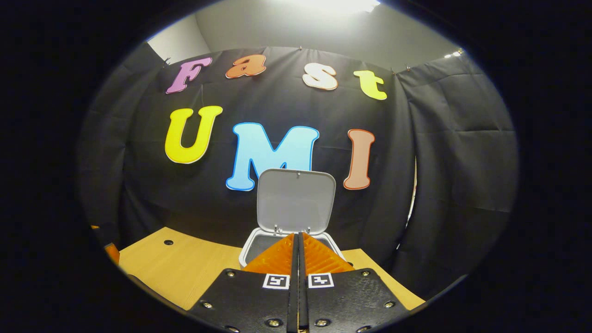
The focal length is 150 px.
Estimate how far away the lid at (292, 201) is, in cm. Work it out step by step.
True span ≈ 18.5 cm
Edges: (257, 199), (332, 205)
Span in pixels = sqrt((332 - 257)^2 + (205 - 199)^2) = 75 px
Distance = focal length * true span / span in pixels = 150 * 18.5 / 75 = 37.0 cm
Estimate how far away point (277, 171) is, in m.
0.332
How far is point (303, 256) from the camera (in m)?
0.095
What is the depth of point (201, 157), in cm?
51.5
